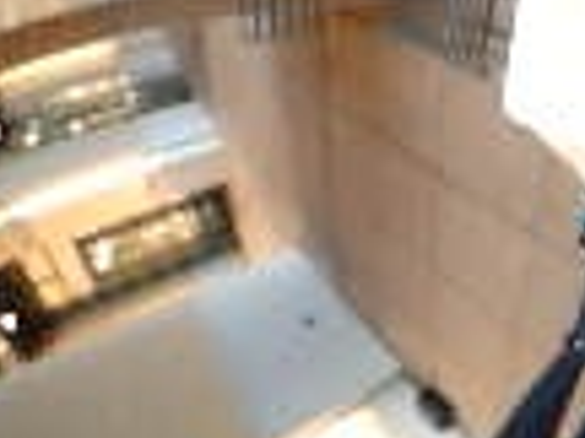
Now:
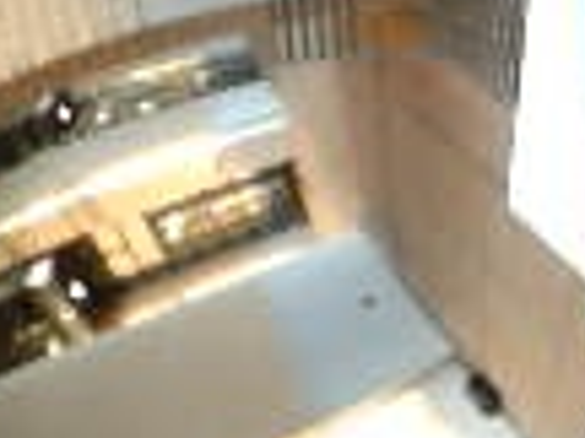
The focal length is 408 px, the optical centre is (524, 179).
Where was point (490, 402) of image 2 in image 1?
[442, 415]
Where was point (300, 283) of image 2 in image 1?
[237, 306]
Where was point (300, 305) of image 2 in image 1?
[239, 328]
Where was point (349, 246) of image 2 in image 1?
[286, 266]
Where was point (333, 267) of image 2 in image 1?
[270, 288]
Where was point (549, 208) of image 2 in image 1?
[544, 95]
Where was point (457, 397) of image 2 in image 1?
[408, 413]
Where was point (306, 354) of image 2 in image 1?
[248, 377]
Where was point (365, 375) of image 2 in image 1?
[312, 396]
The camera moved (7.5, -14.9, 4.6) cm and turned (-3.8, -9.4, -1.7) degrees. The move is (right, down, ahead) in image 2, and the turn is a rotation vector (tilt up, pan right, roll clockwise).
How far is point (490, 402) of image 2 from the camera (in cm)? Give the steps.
Match in image 1: (442, 415)
Lens distortion: too large to triangulate
Estimated depth ≈ 281.2 cm
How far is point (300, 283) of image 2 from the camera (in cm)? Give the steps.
Match in image 1: (237, 306)
Lens distortion: too large to triangulate
Estimated depth ≈ 369.3 cm
